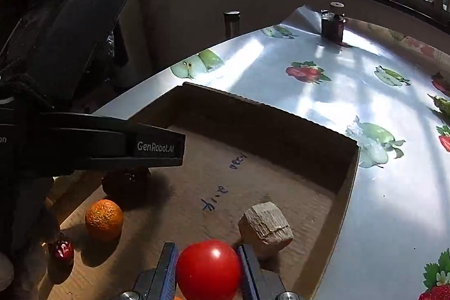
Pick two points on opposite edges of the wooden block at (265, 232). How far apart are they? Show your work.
Physical span ≈ 3.3 cm
Opposite edges: (250, 208), (278, 251)
Span in pixels = sqrt((278 - 250)^2 + (251 - 208)^2) = 51 px
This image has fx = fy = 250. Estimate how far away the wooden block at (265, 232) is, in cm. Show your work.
Distance from the camera = focal length * physical span / span in pixels = 250 * 3.3 / 51 = 16.2 cm
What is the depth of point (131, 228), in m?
0.194
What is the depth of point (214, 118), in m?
0.272
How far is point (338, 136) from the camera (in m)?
0.194
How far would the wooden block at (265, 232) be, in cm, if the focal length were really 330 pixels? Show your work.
Distance from the camera = focal length * physical span / span in pixels = 330 * 3.3 / 51 = 21.4 cm
